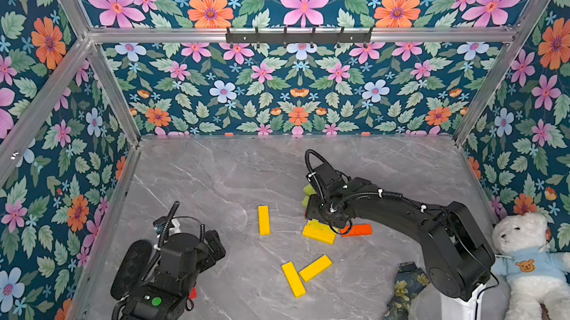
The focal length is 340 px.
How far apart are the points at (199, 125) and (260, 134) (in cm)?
22.2
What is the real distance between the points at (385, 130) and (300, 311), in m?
0.719
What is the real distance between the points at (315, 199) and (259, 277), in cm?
25.8
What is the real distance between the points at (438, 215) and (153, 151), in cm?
96.6
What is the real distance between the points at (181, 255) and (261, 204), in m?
0.467
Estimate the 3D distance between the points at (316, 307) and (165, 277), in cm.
42.0
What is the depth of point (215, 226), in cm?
100.3
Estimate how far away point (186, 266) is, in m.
0.614
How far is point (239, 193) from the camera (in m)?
1.088
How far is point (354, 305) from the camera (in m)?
0.858
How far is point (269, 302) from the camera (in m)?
0.864
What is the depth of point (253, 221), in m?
1.006
